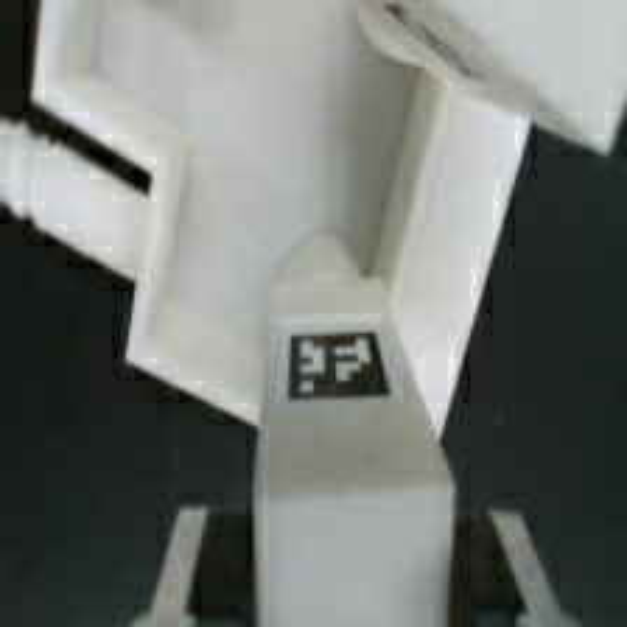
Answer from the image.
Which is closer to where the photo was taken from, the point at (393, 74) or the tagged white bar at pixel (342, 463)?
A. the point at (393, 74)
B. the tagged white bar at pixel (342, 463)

B

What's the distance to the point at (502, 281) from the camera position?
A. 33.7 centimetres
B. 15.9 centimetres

B

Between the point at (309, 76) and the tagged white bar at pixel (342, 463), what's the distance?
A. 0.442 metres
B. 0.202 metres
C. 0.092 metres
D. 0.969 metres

C

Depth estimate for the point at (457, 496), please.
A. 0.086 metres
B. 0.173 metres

B

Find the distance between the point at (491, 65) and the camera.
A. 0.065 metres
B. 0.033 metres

A

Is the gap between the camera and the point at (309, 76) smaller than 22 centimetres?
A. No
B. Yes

B

